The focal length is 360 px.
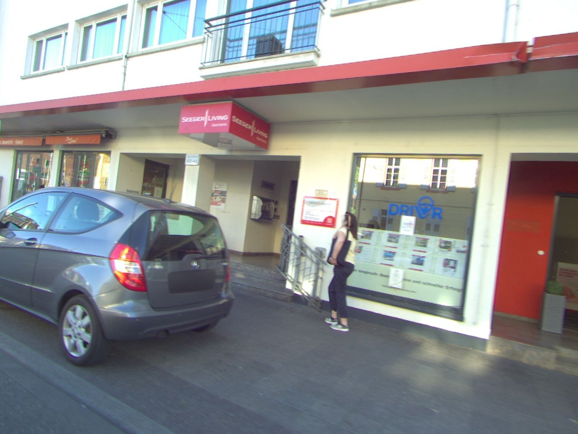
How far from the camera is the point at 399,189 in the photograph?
454 inches

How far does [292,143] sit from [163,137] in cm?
367

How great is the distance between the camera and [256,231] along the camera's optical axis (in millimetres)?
10256

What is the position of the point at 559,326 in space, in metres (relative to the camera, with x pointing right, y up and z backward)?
(4.38, -1.71, -5.84)

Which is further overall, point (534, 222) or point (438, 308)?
point (534, 222)

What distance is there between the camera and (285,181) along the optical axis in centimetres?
1115

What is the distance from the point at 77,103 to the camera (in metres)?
7.81

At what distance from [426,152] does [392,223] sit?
587 cm

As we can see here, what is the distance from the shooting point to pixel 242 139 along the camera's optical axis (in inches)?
248

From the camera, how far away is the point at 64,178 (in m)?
11.2

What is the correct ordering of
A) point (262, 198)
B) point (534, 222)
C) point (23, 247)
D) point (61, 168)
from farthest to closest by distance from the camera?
point (61, 168) → point (262, 198) → point (534, 222) → point (23, 247)

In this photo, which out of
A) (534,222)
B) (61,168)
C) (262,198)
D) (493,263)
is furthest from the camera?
(61,168)

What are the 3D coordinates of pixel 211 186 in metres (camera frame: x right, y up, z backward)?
(-1.86, 0.71, -8.46)

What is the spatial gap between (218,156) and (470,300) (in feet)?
18.4

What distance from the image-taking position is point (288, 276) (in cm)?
674

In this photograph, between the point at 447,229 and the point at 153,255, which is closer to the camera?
the point at 153,255

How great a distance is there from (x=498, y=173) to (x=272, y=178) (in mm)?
6515

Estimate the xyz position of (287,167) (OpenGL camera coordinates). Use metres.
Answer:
(-0.06, 1.49, -11.16)

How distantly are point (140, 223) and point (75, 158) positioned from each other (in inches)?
400

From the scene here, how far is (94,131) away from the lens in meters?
9.51

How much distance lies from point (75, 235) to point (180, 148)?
5.39 metres

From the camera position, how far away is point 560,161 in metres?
5.30

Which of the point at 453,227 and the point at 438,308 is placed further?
the point at 453,227
